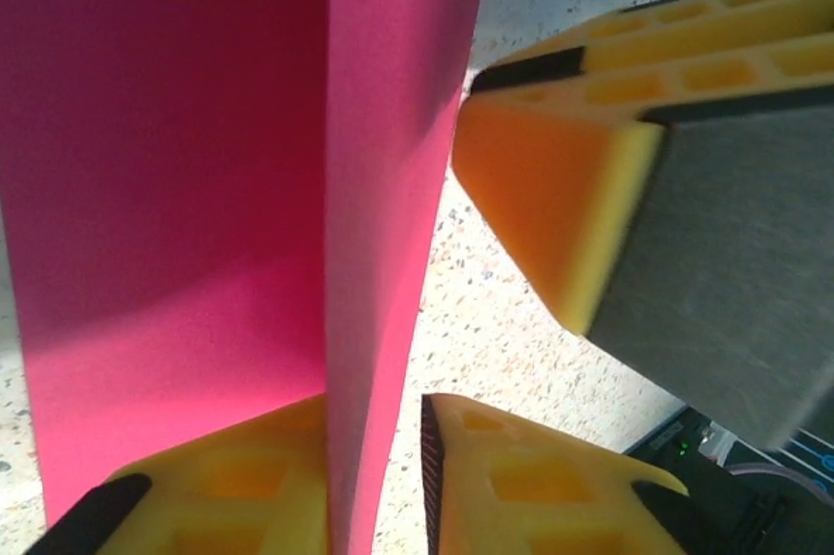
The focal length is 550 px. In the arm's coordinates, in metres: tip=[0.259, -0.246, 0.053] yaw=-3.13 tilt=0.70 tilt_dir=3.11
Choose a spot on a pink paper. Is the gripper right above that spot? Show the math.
Pink paper: at (224, 68)
Going straight down, the gripper lands at: (286, 317)
Error right in the image ≈ -0.004 m
Error up in the image ≈ 0.053 m
Image right, in the arm's axes = (cos(yaw), sin(yaw)) = (cos(-3.13), sin(-3.13)) = (-1.000, -0.012)
Image up, in the arm's axes = (-sin(yaw), cos(yaw)) = (0.012, -1.000)
Move = error right × image right + error up × image up = -0.004 × (-1.000, -0.012) + 0.053 × (0.012, -1.000) = (0.005, -0.053) m
New position = tip + move = (0.259, -0.246) + (0.005, -0.053) = (0.264, -0.299) m
Distance to move = √(0.005² + (-0.053)²) = 0.053 m
Lined up (within 0.02 m)? 0.053 ≥ 0.02, so no
